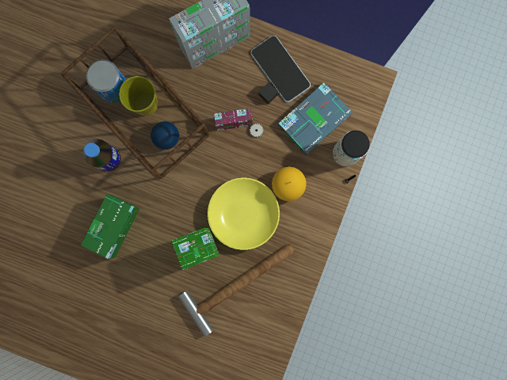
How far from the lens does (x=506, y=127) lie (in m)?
2.105

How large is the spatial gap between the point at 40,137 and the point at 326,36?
2.974ft

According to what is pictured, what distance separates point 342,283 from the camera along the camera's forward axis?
2.061 metres

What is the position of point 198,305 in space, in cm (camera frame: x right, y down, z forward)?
(-12.7, 26.8, 136.1)

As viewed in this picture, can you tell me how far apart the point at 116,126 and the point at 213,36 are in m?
0.325

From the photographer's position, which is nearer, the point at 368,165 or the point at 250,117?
the point at 250,117

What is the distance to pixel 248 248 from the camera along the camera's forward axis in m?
1.356

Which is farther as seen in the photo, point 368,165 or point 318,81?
point 368,165

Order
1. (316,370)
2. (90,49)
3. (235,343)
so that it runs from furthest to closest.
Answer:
(316,370) > (235,343) > (90,49)

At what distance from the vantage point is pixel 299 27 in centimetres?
182.0

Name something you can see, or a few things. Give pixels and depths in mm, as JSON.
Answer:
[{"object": "hammer", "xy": [230, 290], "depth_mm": 1358}, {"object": "can", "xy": [105, 79], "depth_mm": 1312}]

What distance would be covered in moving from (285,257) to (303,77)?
433mm

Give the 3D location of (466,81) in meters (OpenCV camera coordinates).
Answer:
(0.767, -0.389, 2.118)

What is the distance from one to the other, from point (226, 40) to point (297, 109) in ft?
0.755

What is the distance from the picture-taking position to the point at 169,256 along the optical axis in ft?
4.559

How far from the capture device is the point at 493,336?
204.6 centimetres

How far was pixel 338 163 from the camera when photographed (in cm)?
139.4

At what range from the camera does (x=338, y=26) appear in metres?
1.701
